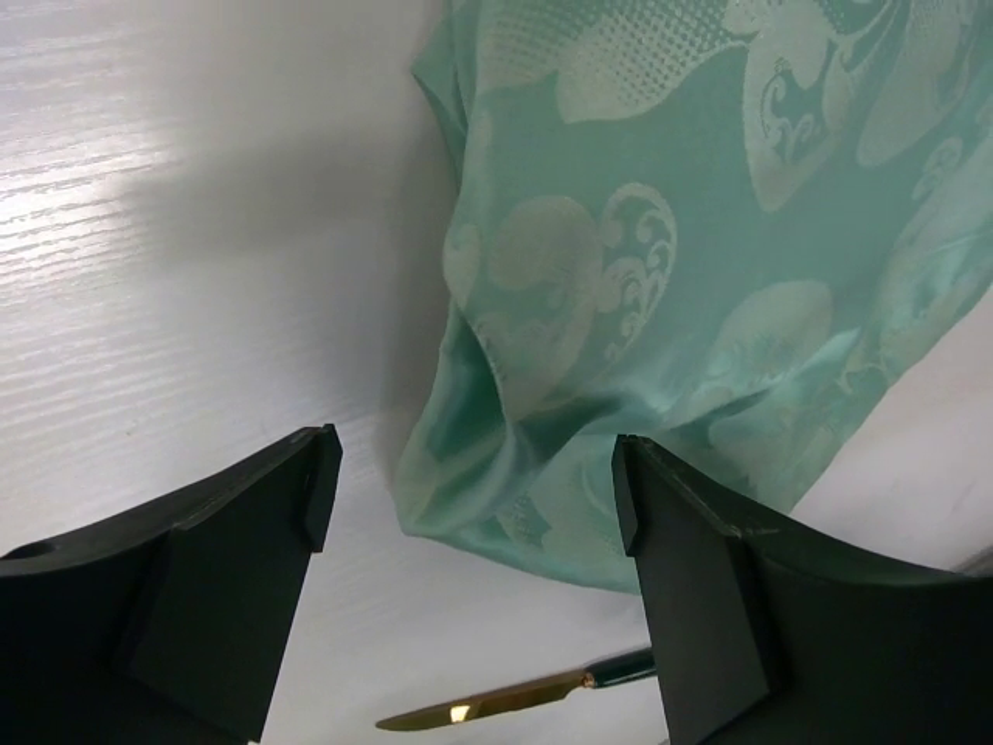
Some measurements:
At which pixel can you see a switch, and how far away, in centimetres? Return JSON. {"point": null, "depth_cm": null}
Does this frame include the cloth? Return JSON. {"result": true}
